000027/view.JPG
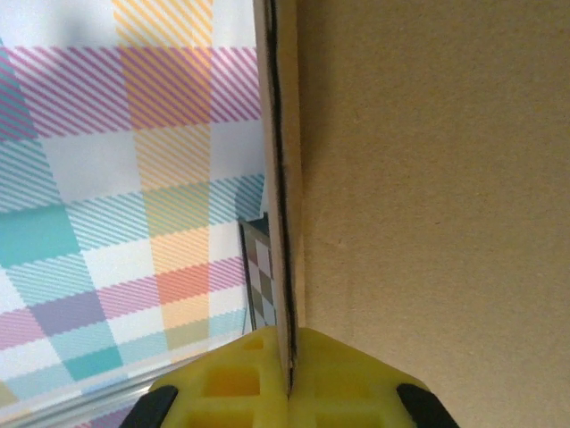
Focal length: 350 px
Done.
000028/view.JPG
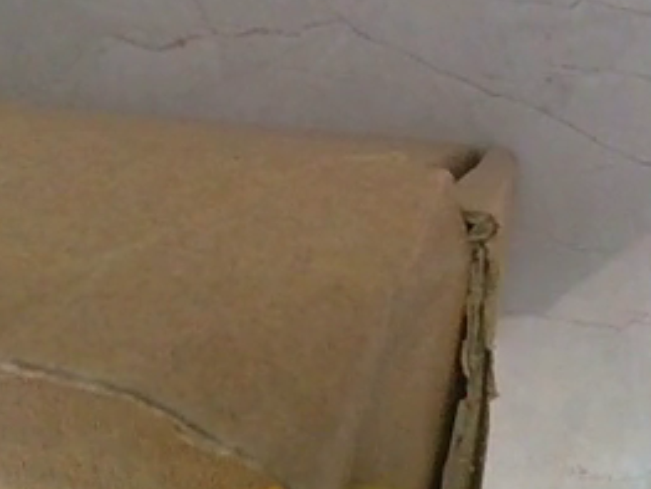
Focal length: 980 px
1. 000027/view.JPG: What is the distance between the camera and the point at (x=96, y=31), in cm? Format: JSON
{"answer_cm": 30.5}
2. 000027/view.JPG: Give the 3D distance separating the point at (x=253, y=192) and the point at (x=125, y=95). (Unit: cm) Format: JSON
{"answer_cm": 22.2}
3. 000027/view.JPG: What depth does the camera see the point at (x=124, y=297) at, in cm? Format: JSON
{"answer_cm": 56.1}
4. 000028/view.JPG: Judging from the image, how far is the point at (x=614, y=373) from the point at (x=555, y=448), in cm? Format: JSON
{"answer_cm": 2.5}
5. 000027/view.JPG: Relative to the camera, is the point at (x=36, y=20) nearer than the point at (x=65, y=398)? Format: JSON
{"answer": true}
